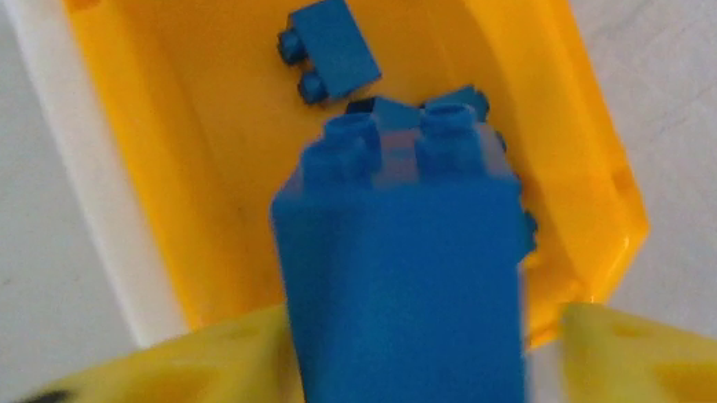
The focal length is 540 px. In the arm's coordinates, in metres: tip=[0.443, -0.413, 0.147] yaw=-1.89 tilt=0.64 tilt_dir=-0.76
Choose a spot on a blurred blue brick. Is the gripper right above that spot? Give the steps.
Blurred blue brick: at (402, 264)
Where the gripper would land: (432, 331)
Offset right in the picture ~ -0.010 m
Offset up in the picture ~ 0.014 m
Picture right, in the arm's axes = (cos(yaw), sin(yaw)) = (cos(-1.89), sin(-1.89)) = (-0.314, -0.949)
Picture up, in the arm's axes = (-sin(yaw), cos(yaw)) = (0.949, -0.314)
Move = offset right * picture right + offset up * picture up = -0.010 * (-0.314, -0.949) + 0.014 * (0.949, -0.314) = (0.016, 0.005) m
Goal = tip + move = (0.443, -0.413) + (0.016, 0.005) = (0.459, -0.408) m
Distance to move = sqrt(0.016**2 + 0.005**2) = 0.017 m
Lined up (within 0.02 m)? 0.017 < 0.02, so yes
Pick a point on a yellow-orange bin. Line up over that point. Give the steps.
Yellow-orange bin: at (574, 70)
Where the gripper would land: (432, 331)
Offset right in the picture ~ 0.054 m
Offset up in the picture ~ 0.057 m
Picture right, in the arm's axes = (cos(yaw), sin(yaw)) = (cos(-1.89), sin(-1.89)) = (-0.314, -0.949)
Picture up, in the arm's axes = (-sin(yaw), cos(yaw)) = (0.949, -0.314)
Move = offset right * picture right + offset up * picture up = 0.054 * (-0.314, -0.949) + 0.057 * (0.949, -0.314) = (0.037, -0.069) m
Goal = tip + move = (0.443, -0.413) + (0.037, -0.069) = (0.480, -0.482) m
Distance to move = sqrt(0.037**2 + (-0.069)**2) = 0.078 m
Already lined up (within 0.02 m)? 0.078 >= 0.02, so no
